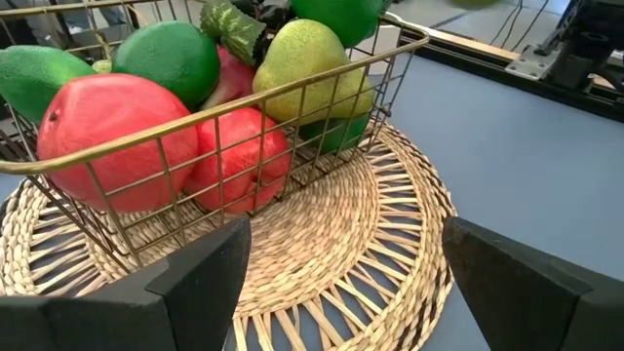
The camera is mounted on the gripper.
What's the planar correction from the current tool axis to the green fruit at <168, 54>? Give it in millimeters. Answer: left by 110 mm; up by 62 mm
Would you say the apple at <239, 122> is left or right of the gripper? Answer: left
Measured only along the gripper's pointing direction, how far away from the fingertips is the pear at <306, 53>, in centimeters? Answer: 13.4 cm
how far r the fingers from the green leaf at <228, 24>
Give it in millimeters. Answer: 202 mm
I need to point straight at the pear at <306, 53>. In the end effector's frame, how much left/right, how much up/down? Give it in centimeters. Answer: left by 1.6 cm; up by 6.2 cm
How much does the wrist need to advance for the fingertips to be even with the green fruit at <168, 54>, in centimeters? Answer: 13.3 cm
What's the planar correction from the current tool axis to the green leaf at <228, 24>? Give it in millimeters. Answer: left by 76 mm; up by 84 mm
